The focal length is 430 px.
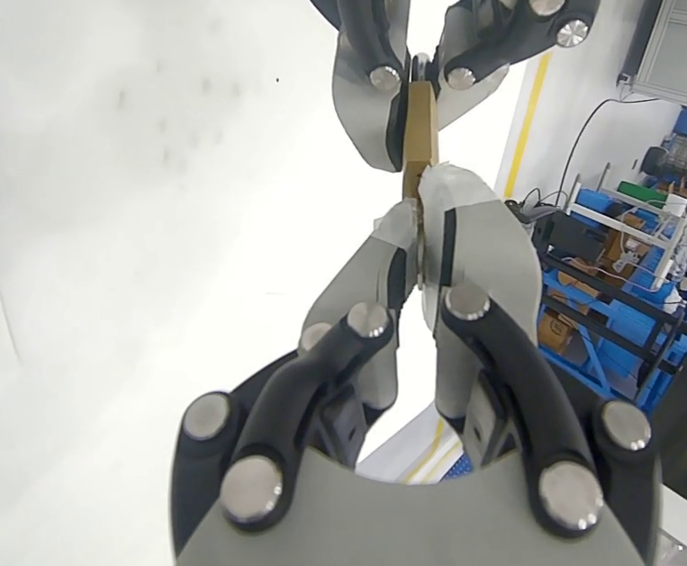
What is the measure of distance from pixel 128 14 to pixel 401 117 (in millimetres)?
133

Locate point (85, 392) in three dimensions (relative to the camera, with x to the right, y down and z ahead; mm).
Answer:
(-146, 62, 269)

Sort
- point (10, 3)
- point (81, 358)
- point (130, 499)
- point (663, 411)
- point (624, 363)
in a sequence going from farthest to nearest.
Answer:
1. point (624, 363)
2. point (663, 411)
3. point (130, 499)
4. point (81, 358)
5. point (10, 3)

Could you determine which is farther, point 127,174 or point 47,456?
point 47,456

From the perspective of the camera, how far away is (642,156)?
4.239 metres

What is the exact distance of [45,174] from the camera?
0.620ft

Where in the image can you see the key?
(420, 263)

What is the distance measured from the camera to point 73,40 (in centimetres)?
16.5

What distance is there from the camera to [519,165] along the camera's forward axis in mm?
2117

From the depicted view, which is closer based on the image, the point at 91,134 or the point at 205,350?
the point at 91,134

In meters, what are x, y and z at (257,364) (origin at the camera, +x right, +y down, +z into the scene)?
(-0.064, 0.062, 0.358)

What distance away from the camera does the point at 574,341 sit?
9.756 feet

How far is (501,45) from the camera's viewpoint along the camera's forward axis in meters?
0.100

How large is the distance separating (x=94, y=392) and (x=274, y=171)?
6.54 inches

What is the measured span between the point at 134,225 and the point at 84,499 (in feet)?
0.673

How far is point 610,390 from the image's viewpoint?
2.865m

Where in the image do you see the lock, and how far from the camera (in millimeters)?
(419, 131), 125 millimeters

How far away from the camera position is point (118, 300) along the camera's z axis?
24.8cm

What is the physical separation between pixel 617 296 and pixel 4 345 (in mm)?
2526
